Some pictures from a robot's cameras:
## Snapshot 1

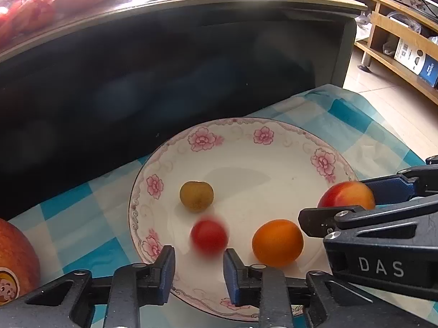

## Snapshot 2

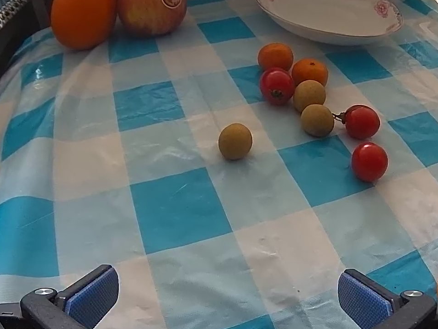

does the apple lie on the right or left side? left
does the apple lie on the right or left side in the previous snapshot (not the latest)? right
